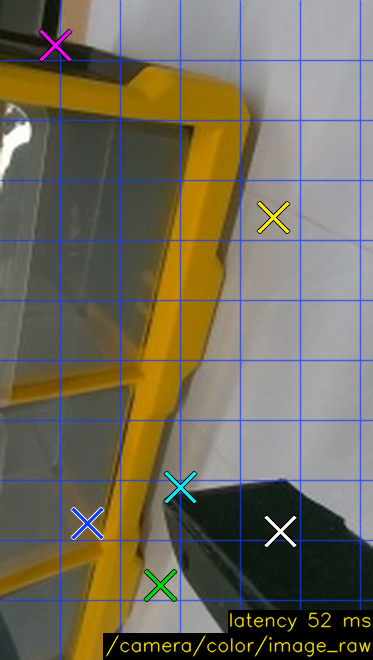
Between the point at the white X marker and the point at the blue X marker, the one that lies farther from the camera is the point at the blue X marker.
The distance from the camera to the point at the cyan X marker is 0.29 m.
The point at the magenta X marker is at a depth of 0.23 m.
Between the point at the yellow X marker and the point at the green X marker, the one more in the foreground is the point at the yellow X marker.
